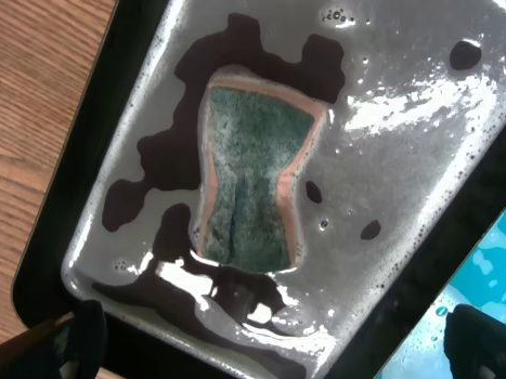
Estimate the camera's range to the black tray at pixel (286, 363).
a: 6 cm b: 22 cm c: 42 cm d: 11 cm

b: 22 cm

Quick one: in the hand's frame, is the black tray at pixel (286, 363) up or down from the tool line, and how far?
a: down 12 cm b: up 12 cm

a: down 12 cm

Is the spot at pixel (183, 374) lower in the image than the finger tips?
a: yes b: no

a: yes

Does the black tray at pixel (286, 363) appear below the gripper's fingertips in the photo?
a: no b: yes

b: yes

